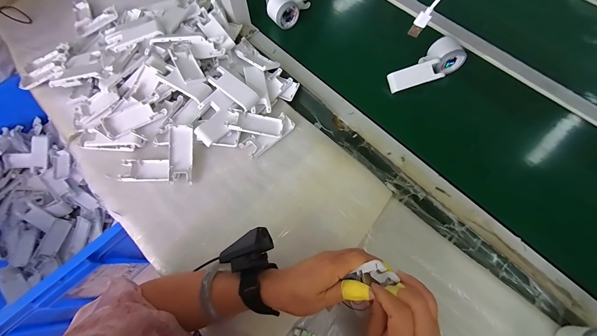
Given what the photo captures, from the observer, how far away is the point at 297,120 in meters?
0.495

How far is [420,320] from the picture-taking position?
0.842ft

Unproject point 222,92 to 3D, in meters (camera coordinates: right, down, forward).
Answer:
(-0.140, -0.140, 0.483)

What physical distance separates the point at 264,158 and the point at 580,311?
1.717 feet

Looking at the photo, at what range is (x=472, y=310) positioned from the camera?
1.225 feet

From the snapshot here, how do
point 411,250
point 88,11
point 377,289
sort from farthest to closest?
point 88,11
point 411,250
point 377,289

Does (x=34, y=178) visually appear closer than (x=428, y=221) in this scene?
No

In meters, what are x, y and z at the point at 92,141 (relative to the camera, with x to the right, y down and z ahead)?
(-0.371, -0.048, 0.470)

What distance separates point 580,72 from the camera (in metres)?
0.625

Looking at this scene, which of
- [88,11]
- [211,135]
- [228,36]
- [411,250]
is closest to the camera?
[411,250]

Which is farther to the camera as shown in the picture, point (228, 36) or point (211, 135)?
point (228, 36)

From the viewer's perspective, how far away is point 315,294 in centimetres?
28.1

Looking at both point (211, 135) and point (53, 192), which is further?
point (53, 192)

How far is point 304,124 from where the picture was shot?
492 millimetres

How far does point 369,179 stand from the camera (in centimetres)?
44.7

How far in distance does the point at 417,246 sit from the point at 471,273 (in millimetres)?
81

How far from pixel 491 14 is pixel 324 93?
1.712 feet

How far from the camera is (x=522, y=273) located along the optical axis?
393mm

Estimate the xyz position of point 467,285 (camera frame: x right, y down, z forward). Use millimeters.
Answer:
(249, 174, 385)

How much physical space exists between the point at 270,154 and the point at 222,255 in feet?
0.649

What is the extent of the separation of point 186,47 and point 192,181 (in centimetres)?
27.1

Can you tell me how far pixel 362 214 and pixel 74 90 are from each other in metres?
0.599

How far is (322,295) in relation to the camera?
28.1cm
